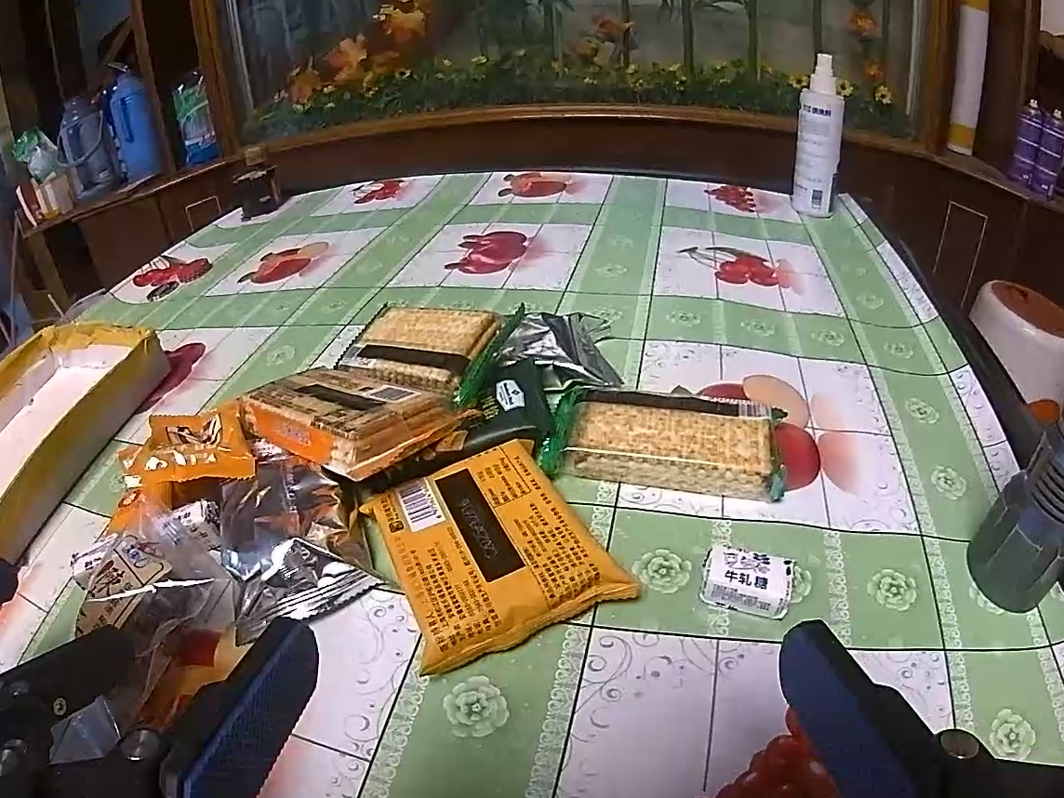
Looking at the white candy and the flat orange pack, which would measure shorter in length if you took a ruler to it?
the white candy

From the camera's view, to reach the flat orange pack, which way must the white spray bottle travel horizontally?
left

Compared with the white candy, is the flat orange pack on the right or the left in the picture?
left

